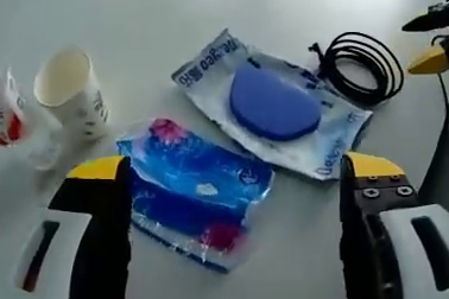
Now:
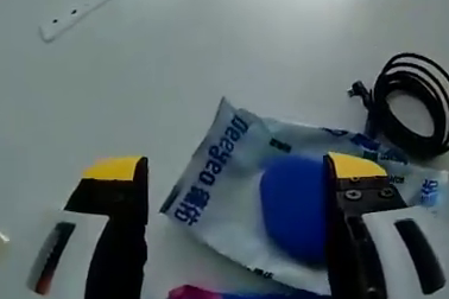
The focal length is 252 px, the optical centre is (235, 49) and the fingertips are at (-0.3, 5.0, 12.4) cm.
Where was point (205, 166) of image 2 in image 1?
[205, 58]
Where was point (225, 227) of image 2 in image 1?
[205, 94]
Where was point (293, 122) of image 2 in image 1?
[266, 53]
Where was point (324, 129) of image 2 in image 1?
[284, 61]
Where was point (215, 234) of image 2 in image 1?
[198, 96]
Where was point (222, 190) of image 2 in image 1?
[211, 76]
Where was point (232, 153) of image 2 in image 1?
[222, 57]
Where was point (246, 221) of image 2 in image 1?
[219, 95]
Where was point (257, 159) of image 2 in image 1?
[236, 65]
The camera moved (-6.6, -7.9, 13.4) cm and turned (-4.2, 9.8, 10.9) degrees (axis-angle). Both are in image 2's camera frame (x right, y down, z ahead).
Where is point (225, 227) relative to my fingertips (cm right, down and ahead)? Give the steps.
Match in image 1: (205, 94)
Lens distortion: too large to triangulate
Depth ≈ 13.8 cm
Right of the camera ≈ -0.7 cm
Down from the camera ≈ 12.0 cm
From the fingertips = (right, down, depth) − fingertips = (-0.7, 12.0, 13.8) − (-0.3, 5.0, 12.4) = (-0.4, 7.0, 1.4) cm
Would closing now pinch that exact spot? no
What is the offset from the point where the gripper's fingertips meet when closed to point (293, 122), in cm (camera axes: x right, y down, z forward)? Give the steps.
Match in image 1: (266, 53)
Lens distortion: small
With the camera's turn undone = (266, 53) rotated by (4.2, -9.8, -10.9) degrees = (221, 33)
Disparity in y = 33 − 122 = -89 px
Pixels from centre = 33 − 49 = -16 px
Depth = (focal length × move down − pixels from centre × move ahead) ÷ disparity = (252 × (-7.9) − (-16) × 13.4) ÷ (-89) = (-1990.8 − (-214.4)) ÷ (-89) = -1776.4 ÷ (-89) = 20.0 cm
Right of the camera ≈ 4.9 cm
Down from the camera ≈ 6.2 cm
From the fingertips = (right, down, depth) − fingertips = (4.9, 6.2, 20.0) − (-0.3, 5.0, 12.4) = (5.2, 1.2, 7.6) cm
Would closing now pinch that exact spot? no
